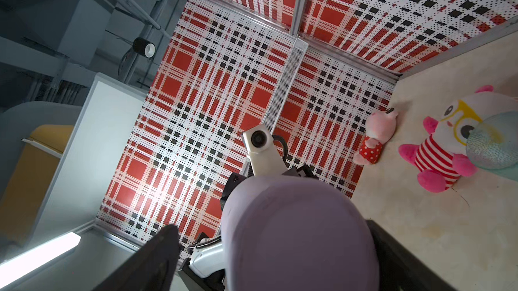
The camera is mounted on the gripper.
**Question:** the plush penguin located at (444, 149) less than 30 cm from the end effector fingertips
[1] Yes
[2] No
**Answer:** 2

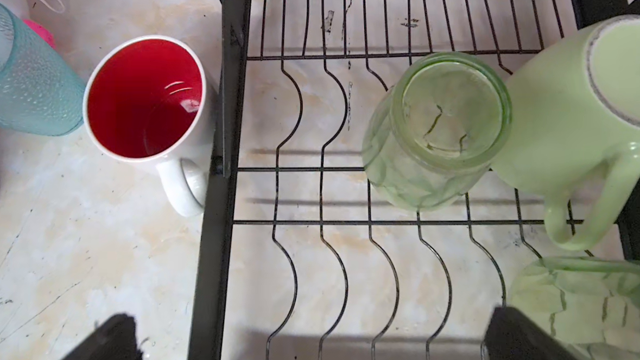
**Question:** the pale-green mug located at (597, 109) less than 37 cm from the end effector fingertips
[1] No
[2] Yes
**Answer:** 2

